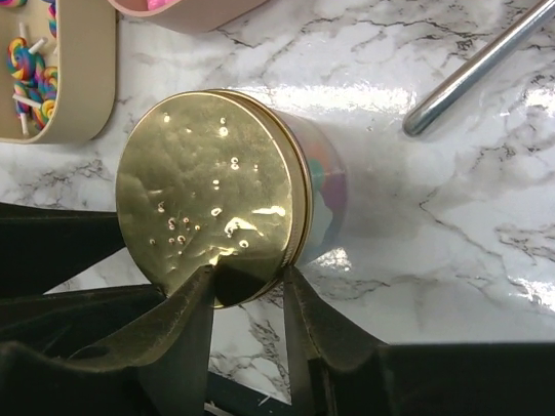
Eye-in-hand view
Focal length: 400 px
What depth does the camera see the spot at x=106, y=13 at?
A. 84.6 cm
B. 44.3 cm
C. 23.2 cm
C

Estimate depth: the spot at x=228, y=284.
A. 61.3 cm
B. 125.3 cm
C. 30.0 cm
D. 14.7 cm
D

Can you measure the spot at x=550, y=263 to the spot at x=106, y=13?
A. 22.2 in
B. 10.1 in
B

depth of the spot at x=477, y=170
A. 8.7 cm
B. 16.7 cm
B

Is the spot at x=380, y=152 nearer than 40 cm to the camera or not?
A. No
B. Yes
B

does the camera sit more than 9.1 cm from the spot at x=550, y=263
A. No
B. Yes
B

